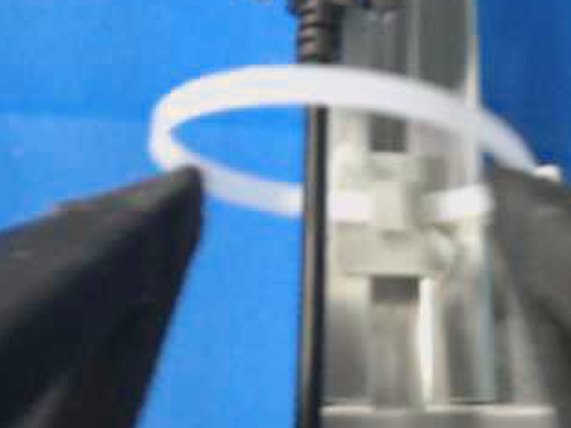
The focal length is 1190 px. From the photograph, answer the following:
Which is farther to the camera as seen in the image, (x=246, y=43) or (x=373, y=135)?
(x=246, y=43)

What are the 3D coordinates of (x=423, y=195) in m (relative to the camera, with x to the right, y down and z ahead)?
(0.022, -0.003, 0.190)

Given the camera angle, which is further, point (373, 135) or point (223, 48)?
point (223, 48)

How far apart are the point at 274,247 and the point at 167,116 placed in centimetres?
7.2

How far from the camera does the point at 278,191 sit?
0.187 m

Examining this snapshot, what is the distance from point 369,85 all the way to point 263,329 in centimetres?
8.0

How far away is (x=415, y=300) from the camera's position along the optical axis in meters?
0.193

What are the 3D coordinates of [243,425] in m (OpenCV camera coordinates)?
(-0.007, 0.037, 0.213)

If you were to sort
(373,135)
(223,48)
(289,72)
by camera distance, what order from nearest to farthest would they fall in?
(289,72) → (373,135) → (223,48)

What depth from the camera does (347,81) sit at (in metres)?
0.148

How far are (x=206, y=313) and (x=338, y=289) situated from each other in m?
0.038

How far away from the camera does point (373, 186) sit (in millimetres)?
190

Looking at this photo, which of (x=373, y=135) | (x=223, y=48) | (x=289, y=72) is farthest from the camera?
(x=223, y=48)

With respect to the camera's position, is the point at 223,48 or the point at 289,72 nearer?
the point at 289,72

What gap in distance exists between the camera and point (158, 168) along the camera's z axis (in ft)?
0.756

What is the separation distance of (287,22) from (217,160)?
33 millimetres

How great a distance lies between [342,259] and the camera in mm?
191

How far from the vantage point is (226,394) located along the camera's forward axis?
21.5 cm

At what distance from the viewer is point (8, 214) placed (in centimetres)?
22.9

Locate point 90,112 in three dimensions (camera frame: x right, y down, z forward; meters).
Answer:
(-0.038, -0.020, 0.236)

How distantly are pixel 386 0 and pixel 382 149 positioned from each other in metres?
0.033

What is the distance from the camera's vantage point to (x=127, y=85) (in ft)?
0.779
